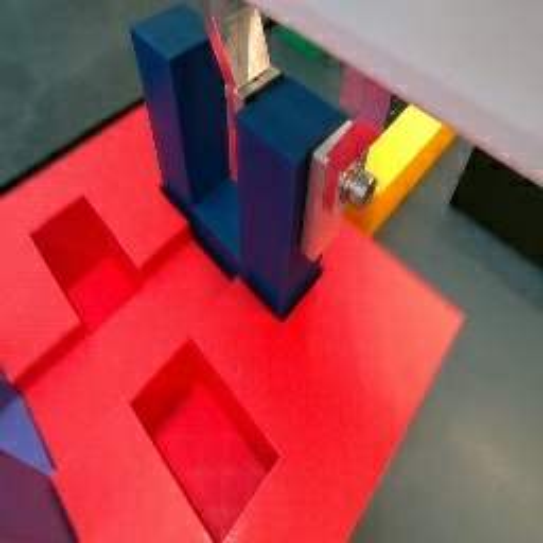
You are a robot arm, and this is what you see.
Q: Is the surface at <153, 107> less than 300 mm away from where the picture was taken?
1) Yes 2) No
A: 1) Yes
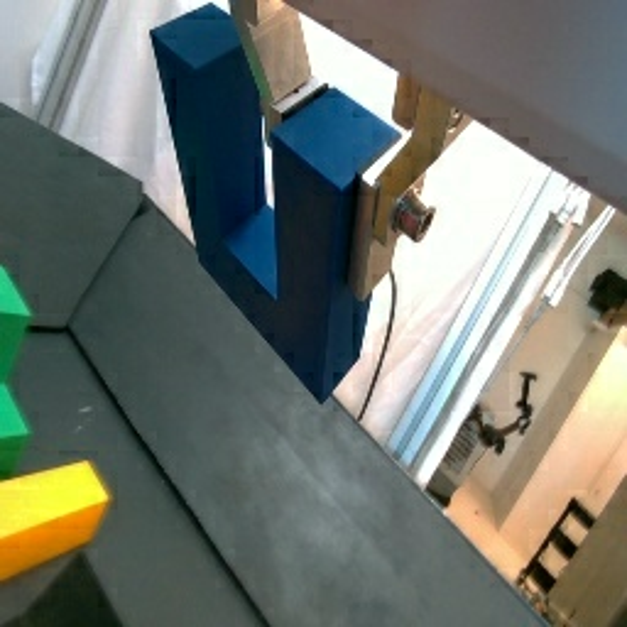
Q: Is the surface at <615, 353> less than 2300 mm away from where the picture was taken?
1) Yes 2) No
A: 2) No
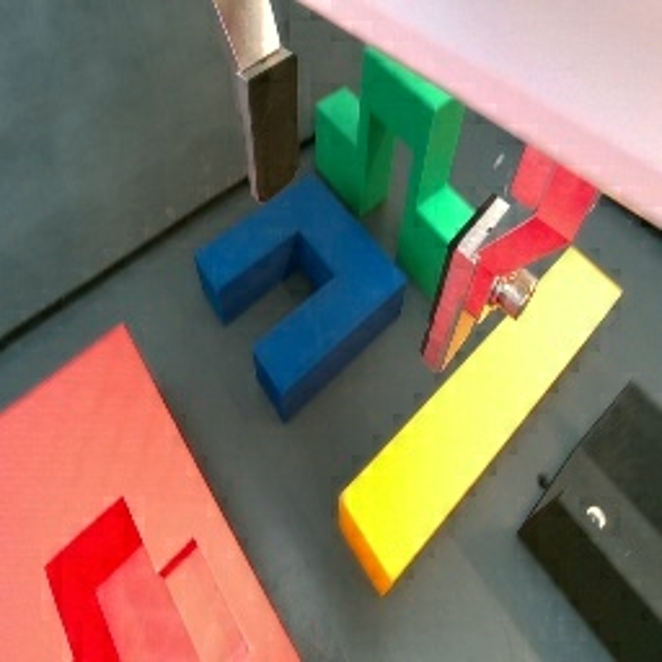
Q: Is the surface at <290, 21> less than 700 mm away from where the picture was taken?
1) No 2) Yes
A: 2) Yes
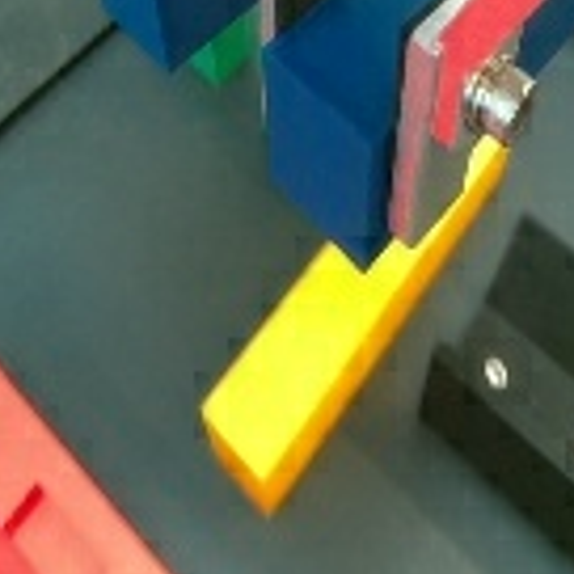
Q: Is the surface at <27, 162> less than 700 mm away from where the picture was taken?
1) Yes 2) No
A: 1) Yes
